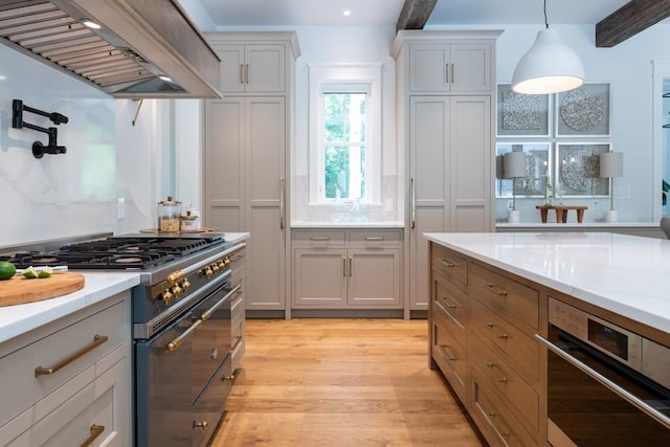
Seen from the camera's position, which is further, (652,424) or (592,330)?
(592,330)

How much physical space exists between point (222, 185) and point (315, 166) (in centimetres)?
107

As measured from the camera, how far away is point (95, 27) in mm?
1338

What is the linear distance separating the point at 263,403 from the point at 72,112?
1758mm

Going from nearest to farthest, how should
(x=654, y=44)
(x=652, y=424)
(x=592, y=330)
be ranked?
(x=652, y=424), (x=592, y=330), (x=654, y=44)

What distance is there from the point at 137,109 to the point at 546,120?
4081 mm

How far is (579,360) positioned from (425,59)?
3451 mm

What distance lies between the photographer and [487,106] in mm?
3941

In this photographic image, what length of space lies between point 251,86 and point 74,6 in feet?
9.11

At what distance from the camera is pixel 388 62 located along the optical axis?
14.5 ft

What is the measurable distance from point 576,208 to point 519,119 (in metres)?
1.12

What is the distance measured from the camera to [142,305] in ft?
3.89

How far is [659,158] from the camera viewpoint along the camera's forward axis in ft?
15.0

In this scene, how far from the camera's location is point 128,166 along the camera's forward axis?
2.49 meters

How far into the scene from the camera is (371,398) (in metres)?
2.37

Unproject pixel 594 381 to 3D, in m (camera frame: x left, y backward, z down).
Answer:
(-0.62, -0.99, 0.38)

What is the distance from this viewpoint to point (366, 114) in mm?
4527

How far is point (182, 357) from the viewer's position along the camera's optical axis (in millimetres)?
1441

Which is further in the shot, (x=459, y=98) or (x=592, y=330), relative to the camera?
(x=459, y=98)

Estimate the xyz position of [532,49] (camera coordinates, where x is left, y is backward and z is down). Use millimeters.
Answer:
(-1090, -2287, -960)

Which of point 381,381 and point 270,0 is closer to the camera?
point 381,381

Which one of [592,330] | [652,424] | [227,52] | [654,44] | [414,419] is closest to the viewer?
[652,424]

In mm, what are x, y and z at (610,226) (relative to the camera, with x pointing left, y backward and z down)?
(-2697, -4047, 31)
